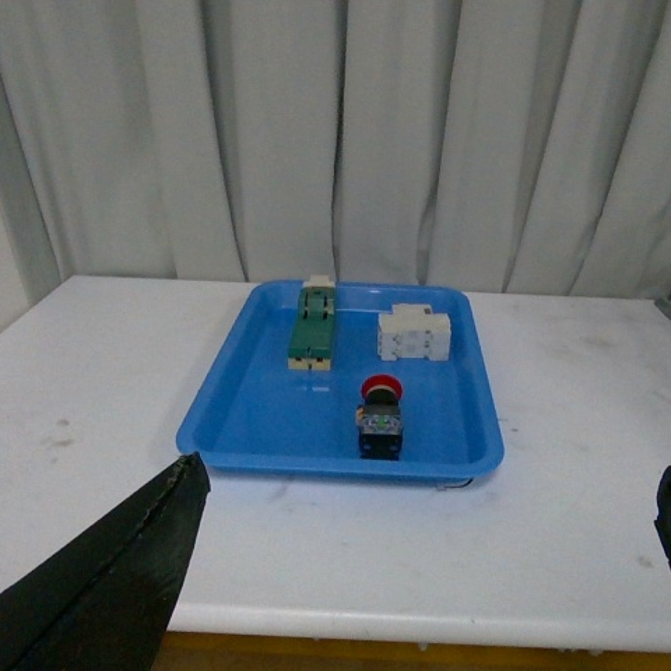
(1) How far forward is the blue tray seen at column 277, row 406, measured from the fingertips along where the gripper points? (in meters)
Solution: 0.349 m forward.
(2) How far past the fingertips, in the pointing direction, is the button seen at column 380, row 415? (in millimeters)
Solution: 296 mm.
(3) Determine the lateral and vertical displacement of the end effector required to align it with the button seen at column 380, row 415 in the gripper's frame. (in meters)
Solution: It's 0.002 m left and 0.215 m down.
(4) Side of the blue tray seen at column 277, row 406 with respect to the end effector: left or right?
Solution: Pretty sure it's left.
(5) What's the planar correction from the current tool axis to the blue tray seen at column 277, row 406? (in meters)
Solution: Go 0.098 m left and 0.244 m down.
